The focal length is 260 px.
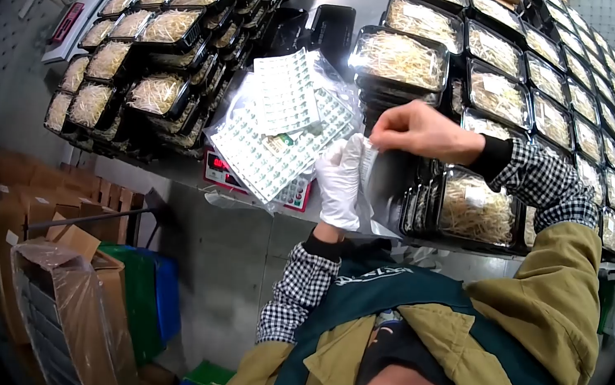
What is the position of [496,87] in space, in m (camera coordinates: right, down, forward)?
(0.370, -0.209, 0.377)

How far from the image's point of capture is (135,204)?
1493mm

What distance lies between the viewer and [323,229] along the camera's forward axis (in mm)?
358

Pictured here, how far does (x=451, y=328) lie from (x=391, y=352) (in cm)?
6.0

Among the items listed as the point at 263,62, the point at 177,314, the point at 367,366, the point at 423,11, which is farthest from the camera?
the point at 177,314

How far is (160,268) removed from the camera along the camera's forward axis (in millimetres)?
1238

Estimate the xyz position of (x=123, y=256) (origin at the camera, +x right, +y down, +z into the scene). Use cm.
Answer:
(-88.8, 30.8, 95.6)

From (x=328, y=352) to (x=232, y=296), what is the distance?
5.224 ft

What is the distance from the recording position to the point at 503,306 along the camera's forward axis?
0.620 ft

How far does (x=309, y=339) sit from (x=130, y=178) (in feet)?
7.221

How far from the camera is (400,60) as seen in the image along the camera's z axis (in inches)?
15.68

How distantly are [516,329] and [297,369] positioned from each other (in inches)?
8.70

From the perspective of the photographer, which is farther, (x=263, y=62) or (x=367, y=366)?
(x=263, y=62)

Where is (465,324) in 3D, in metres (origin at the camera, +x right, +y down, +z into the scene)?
(0.138, 0.125, 0.179)

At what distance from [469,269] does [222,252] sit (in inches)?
62.68

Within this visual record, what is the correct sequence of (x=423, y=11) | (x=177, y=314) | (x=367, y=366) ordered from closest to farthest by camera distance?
(x=367, y=366) < (x=423, y=11) < (x=177, y=314)

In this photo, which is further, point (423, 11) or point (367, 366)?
point (423, 11)

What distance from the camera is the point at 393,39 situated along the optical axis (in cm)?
40.4

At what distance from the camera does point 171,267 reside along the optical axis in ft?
4.386

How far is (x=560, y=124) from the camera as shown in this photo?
14.48 inches

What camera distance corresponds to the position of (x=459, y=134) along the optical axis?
0.803 ft

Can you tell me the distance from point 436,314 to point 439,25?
0.547 metres
